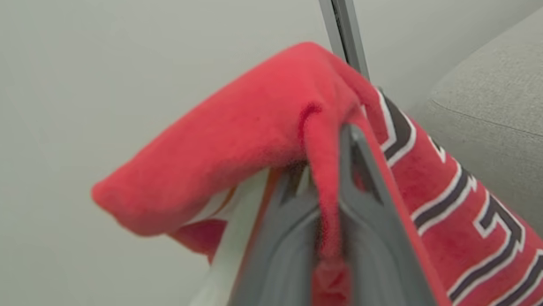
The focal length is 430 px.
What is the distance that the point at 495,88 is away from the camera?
0.503 m

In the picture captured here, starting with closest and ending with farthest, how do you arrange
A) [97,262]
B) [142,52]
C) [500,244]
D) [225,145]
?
[225,145]
[500,244]
[142,52]
[97,262]

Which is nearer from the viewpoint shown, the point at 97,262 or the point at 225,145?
the point at 225,145

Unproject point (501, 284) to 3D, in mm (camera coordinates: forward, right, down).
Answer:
(139, 77, 44)

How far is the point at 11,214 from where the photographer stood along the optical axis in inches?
23.17

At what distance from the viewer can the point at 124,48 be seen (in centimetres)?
59.3

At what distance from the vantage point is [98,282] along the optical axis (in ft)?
2.222

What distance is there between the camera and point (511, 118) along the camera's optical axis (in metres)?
0.460

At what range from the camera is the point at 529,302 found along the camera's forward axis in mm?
146

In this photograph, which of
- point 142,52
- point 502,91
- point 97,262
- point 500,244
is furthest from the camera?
point 97,262

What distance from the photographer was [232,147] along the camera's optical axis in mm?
90

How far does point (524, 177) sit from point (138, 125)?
50.1 centimetres

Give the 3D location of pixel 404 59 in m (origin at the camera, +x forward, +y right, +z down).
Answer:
(0.884, 0.285, -0.200)

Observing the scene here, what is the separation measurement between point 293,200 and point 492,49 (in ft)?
2.068

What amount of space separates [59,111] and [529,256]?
567 mm

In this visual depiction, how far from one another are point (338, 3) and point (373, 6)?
0.277 feet

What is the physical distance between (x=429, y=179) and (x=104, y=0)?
1.791 ft

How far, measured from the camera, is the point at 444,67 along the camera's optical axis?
3.143 feet

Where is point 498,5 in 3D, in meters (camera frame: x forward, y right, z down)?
(1.001, 0.578, -0.375)

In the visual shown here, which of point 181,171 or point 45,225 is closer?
point 181,171

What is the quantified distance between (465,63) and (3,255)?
2.190 feet

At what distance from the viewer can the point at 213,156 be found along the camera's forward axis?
92mm

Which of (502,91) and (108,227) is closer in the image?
(502,91)
